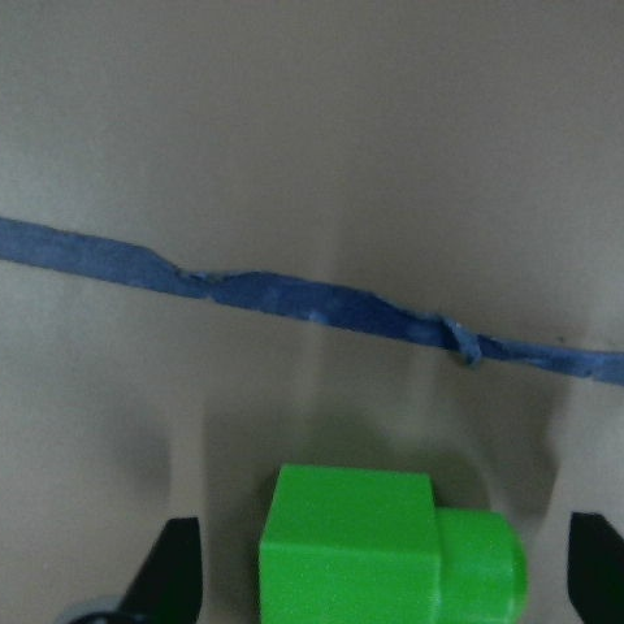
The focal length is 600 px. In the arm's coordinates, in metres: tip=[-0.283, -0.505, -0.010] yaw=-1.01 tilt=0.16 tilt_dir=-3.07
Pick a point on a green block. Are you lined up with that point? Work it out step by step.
Green block: at (358, 546)
Where the gripper would land: (381, 529)
Gap right in the picture ≈ -0.005 m
Gap up in the picture ≈ 0.018 m, after correcting for the viewing angle (in raw pixels, the point is below the landing spot)
Picture right, in the arm's axes = (cos(yaw), sin(yaw)) = (cos(-1.01), sin(-1.01)) = (0.532, -0.847)
Picture up, in the arm's axes = (-sin(yaw), cos(yaw)) = (0.847, 0.532)
Move = gap right × picture right + gap up × picture up = -0.005 × (0.532, -0.847) + 0.018 × (0.847, 0.532) = (0.013, 0.014) m
Goal = tip + move = (-0.283, -0.505) + (0.013, 0.014) = (-0.270, -0.491) m
Length of the move = √(0.013² + 0.014²) = 0.019 m
Lined up (within 0.02 m)? 0.019 < 0.02, so yes
